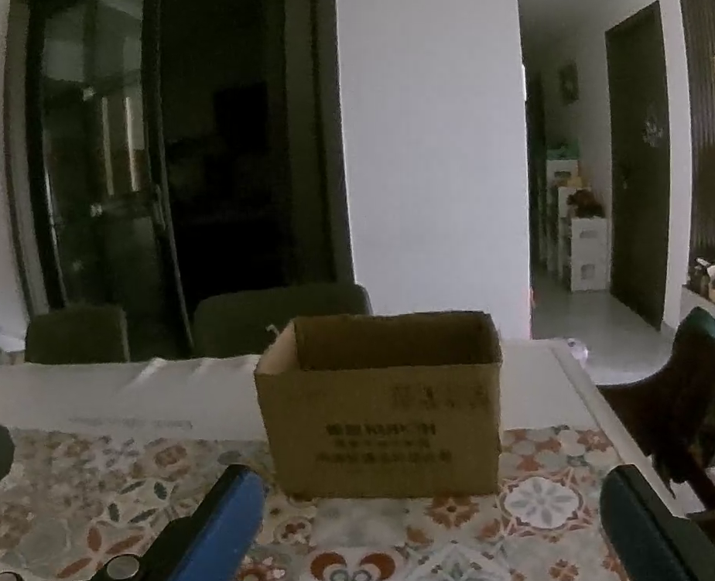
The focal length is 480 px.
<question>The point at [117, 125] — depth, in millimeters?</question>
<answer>1712</answer>
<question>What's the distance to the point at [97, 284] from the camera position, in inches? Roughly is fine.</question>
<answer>75</answer>
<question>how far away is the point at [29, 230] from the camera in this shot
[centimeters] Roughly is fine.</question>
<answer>181</answer>
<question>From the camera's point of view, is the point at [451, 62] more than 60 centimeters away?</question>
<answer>Yes</answer>
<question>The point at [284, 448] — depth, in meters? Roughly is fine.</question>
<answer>0.46</answer>
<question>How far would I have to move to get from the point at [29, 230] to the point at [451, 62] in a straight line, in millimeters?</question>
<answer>1893</answer>
